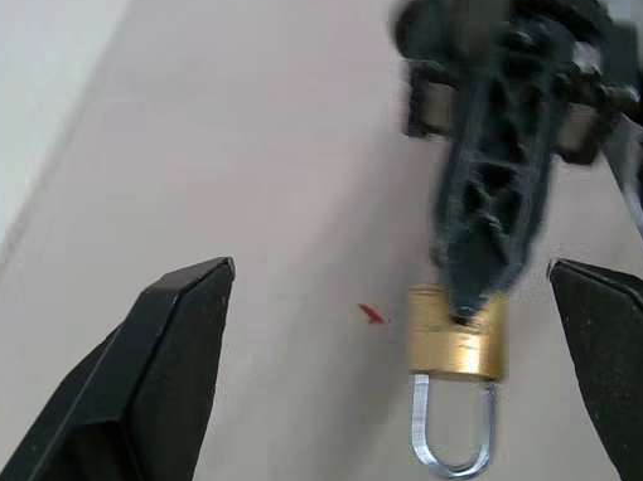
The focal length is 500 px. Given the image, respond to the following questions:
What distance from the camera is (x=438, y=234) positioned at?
112 millimetres

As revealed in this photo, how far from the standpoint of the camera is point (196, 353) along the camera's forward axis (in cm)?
8.0

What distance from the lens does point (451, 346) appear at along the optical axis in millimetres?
109

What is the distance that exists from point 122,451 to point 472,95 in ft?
0.347

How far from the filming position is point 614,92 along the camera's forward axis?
126 millimetres

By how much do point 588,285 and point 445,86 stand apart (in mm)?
67

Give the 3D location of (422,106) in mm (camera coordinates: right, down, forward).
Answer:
(29, -38, 138)

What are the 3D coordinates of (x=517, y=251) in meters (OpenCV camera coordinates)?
(0.044, 0.002, 0.109)

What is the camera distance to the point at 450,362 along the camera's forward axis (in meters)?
0.108

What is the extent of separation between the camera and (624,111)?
13.0 centimetres

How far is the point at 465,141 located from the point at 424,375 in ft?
0.184

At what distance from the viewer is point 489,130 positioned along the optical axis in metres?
0.118

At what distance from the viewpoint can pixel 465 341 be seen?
0.108m

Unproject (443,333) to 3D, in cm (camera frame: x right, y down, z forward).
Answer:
(2.7, 2.1, 11.0)

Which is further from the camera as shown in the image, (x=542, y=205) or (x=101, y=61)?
(x=101, y=61)

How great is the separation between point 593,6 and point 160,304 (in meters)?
0.132

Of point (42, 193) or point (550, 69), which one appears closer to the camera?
point (550, 69)

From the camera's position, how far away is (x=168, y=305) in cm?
7.5

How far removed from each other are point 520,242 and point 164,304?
77 millimetres

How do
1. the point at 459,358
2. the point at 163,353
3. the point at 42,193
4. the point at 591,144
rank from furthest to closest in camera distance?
the point at 42,193, the point at 591,144, the point at 459,358, the point at 163,353

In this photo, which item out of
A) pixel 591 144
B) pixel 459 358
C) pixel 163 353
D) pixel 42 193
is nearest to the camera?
pixel 163 353

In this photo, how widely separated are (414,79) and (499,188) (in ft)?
0.132

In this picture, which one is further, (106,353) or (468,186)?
(468,186)
